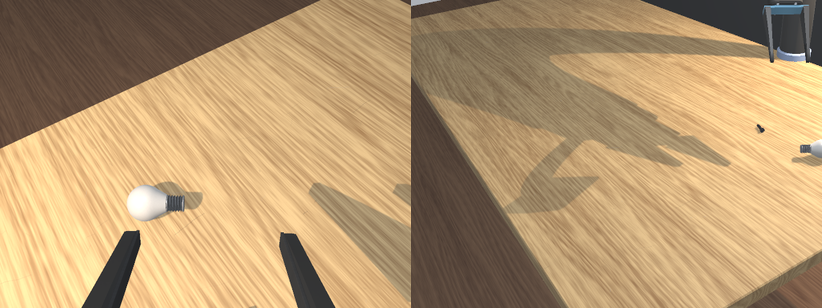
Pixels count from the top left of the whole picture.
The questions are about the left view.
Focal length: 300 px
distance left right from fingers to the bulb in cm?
Measured sideways from the fingers, the position of the bulb is 5.4 centimetres to the left.
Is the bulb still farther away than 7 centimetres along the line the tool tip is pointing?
yes
